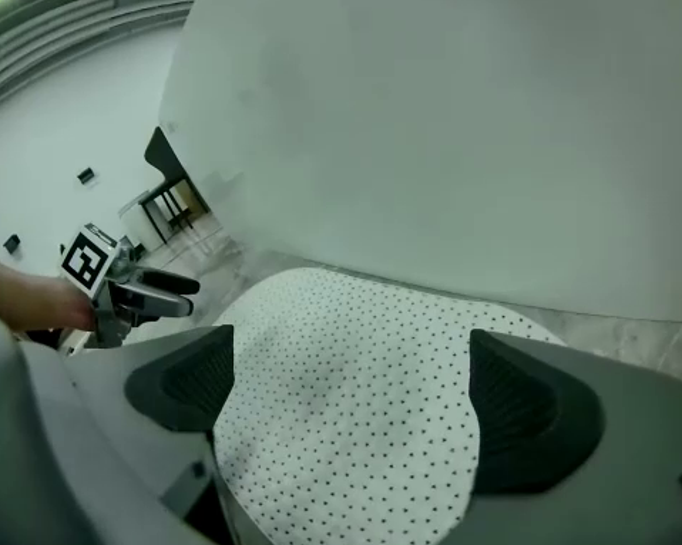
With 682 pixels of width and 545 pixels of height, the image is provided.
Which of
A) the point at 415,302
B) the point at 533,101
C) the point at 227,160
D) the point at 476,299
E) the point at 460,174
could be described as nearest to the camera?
the point at 533,101

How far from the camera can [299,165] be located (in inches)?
10.94

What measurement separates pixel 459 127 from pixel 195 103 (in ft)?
1.580

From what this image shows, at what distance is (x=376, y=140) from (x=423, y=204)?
0.084 meters

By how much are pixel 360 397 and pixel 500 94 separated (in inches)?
13.38

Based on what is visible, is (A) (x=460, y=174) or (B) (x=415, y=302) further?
(B) (x=415, y=302)

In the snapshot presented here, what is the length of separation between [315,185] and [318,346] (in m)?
0.249

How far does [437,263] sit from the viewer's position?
0.273m

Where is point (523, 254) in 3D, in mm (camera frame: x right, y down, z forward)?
(188, -12, 182)

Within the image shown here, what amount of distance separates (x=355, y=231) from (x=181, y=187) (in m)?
2.364

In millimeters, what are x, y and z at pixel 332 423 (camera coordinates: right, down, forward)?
(-12, 192, 254)

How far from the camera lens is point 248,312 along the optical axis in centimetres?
47.8

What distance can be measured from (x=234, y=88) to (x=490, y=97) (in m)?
0.329

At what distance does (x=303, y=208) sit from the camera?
0.357 meters

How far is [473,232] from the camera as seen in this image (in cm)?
20.1

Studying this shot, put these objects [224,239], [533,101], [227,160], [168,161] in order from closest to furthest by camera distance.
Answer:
[533,101]
[227,160]
[224,239]
[168,161]

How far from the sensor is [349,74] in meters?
0.143

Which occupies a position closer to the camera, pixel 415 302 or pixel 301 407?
pixel 301 407

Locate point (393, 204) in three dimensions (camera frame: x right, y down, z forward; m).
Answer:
(0.062, -0.079, 0.236)

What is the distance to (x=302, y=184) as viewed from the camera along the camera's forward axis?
1.007 ft

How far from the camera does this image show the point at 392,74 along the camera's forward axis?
4.95 inches

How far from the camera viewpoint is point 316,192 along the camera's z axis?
302 millimetres

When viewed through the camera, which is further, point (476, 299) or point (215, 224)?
point (215, 224)
